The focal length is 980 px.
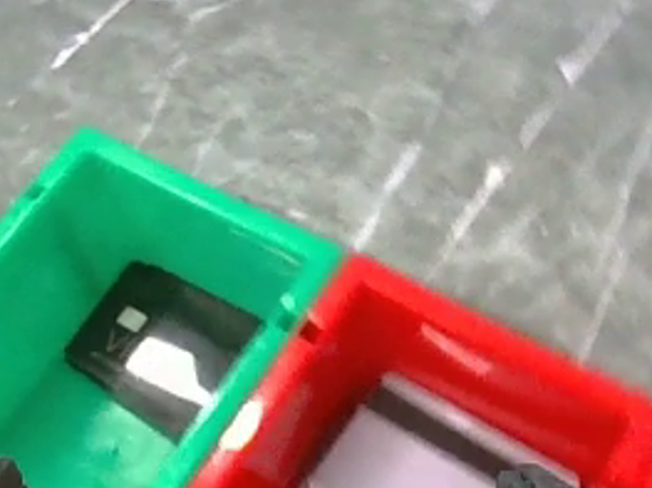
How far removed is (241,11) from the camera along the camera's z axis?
52.4 centimetres

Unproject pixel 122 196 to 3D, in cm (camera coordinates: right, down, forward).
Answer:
(-8.1, -1.8, 39.3)

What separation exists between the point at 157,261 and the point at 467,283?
0.443ft

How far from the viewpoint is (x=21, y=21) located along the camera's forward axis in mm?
531

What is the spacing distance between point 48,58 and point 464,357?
0.958ft

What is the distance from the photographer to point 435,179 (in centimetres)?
45.9

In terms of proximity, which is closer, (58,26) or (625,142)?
(625,142)

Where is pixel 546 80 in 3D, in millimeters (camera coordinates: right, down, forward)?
(106, -78, 487)

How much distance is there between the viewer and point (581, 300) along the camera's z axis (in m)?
0.420

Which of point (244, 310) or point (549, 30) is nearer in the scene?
point (244, 310)

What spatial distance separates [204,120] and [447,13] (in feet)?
0.447

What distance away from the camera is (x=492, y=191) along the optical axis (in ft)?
1.487

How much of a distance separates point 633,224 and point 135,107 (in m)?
0.244

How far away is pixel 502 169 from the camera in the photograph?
0.460 m

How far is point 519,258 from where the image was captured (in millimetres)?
434

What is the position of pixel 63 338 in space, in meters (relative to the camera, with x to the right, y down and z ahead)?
(-0.112, 0.040, 0.412)

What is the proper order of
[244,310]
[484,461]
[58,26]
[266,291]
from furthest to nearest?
[58,26], [244,310], [266,291], [484,461]

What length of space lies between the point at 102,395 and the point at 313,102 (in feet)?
0.586

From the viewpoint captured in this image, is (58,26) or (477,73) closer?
(477,73)

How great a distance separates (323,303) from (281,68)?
20.0cm

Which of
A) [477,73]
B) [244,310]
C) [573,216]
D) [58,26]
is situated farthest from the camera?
[58,26]

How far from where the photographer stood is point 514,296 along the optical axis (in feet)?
1.390

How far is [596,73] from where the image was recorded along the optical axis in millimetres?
487
